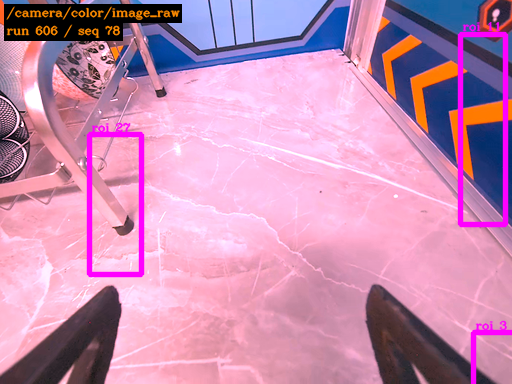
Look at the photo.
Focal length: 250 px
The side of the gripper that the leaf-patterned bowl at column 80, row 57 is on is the left.
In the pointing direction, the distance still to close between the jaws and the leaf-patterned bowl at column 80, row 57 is 29.2 centimetres.
